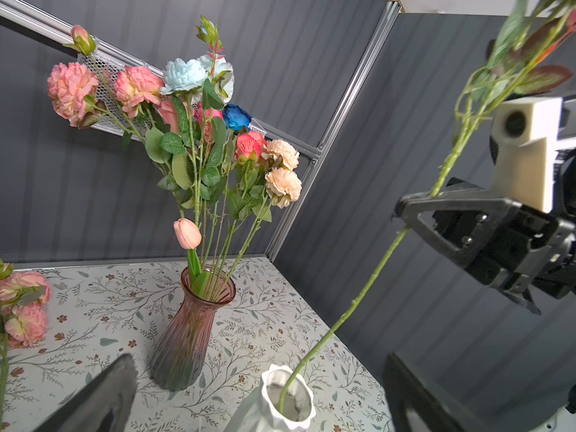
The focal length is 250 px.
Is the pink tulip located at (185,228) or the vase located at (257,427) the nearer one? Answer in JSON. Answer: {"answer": "vase"}
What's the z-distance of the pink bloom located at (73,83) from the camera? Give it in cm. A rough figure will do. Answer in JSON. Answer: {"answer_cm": 33}
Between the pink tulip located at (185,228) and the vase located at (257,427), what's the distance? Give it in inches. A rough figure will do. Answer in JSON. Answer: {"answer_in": 10}
